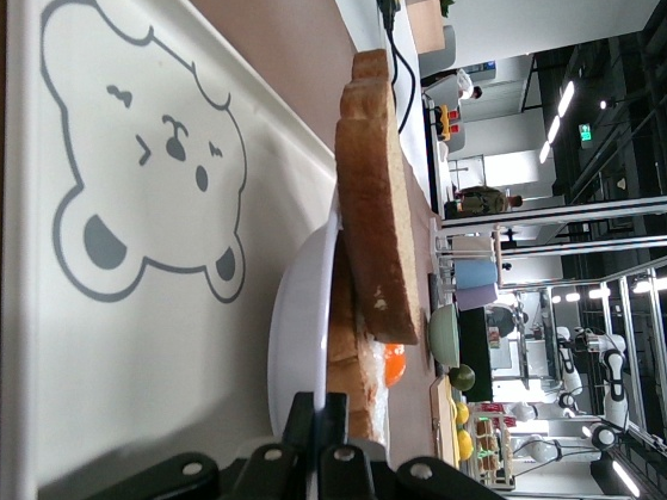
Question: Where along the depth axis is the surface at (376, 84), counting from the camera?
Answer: 0.184 m.

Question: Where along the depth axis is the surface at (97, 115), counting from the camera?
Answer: 0.144 m.

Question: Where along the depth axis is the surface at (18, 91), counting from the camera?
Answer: 0.119 m.

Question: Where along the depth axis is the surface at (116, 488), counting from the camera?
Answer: 0.103 m.

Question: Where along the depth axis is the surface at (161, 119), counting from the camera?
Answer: 0.174 m.

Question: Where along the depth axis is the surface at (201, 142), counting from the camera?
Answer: 0.198 m.

